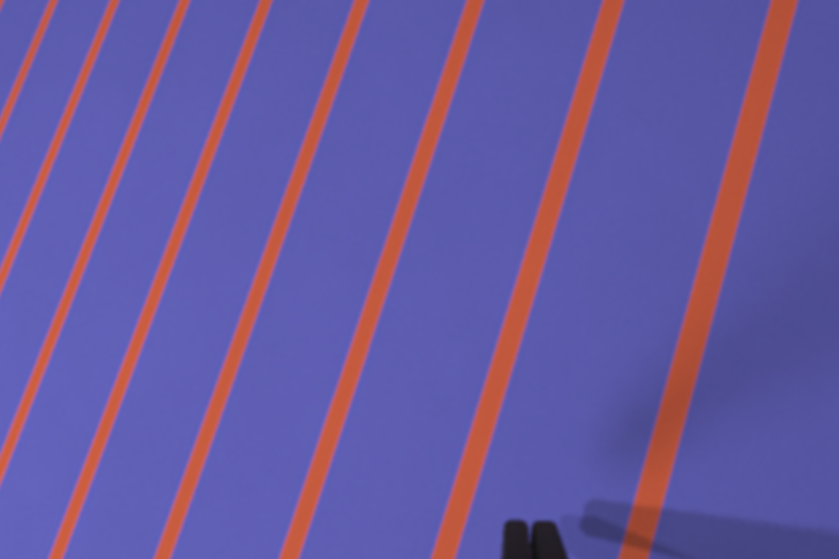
1. In the gripper's frame, where vertically is the spot at pixel (181,375) compared with the gripper's line of pointing? A rough figure will do.
Up 2cm.
2. Up or down, and how much, to bring the fingers in line with the spot at pixel (124,304) in the wrist camera picture? A rough figure will do.
Up 4cm.
3. How far from the camera would you say the spot at pixel (124,304) is? A rough figure will do.
26cm.
